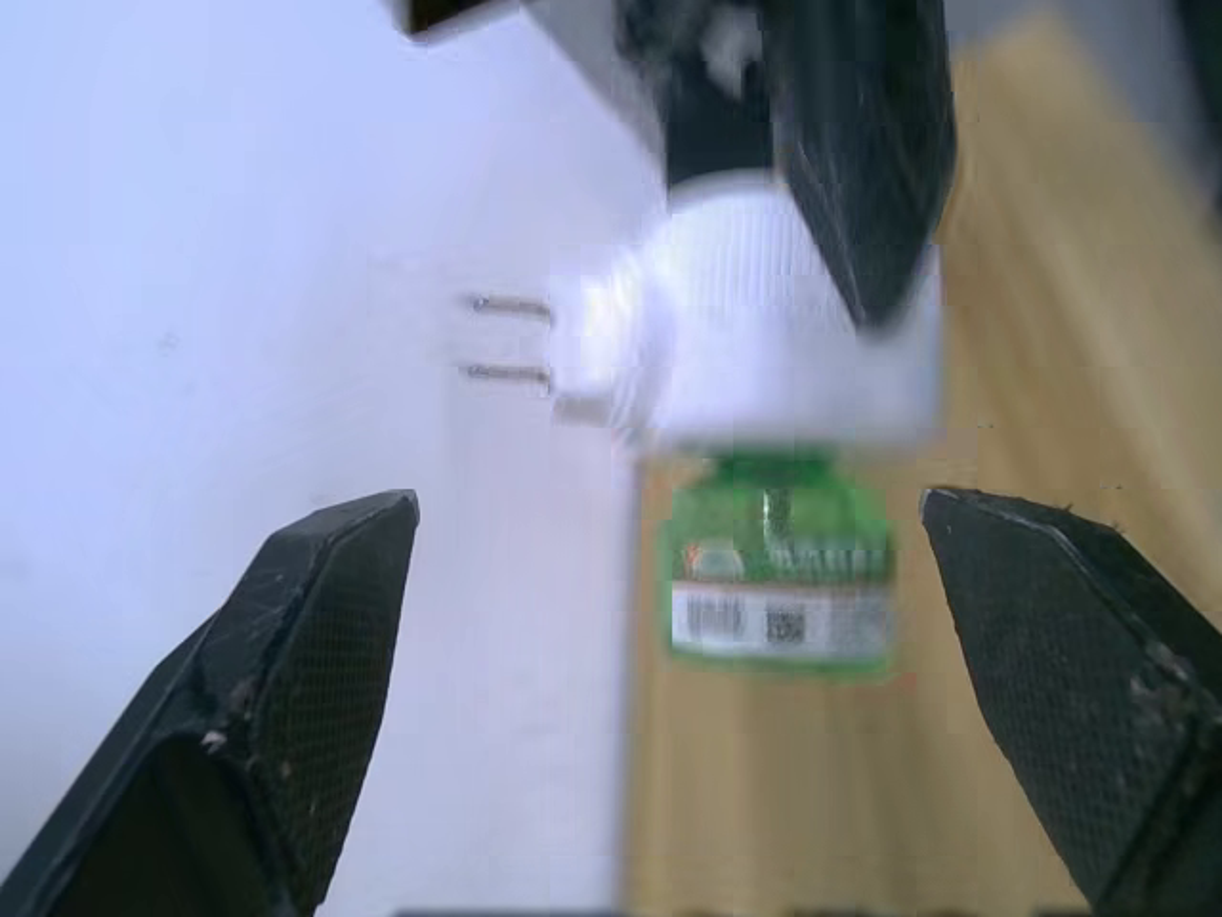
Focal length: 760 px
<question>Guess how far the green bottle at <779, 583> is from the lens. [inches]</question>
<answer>Looks like 4.3 in.</answer>
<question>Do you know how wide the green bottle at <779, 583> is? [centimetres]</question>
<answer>Around 3.4 cm across.</answer>
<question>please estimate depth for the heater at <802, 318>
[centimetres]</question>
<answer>10.5 cm, roughly.</answer>
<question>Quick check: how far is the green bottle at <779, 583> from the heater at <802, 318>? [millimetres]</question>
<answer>I get 38 mm.</answer>
